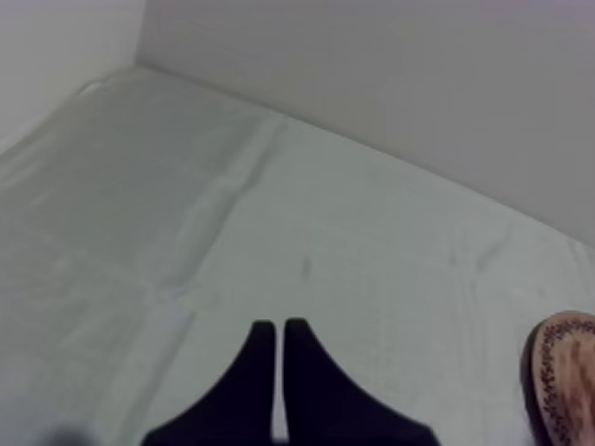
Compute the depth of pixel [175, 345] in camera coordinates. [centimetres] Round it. The camera is 31 cm from pixel [175, 345].
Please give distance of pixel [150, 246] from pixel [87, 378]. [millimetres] 137 mm or so.
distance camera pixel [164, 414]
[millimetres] It's 265 mm away.
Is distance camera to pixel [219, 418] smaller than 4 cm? Nope
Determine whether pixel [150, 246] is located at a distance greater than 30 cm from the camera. Yep
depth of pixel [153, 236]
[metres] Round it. Approximately 0.39 m.
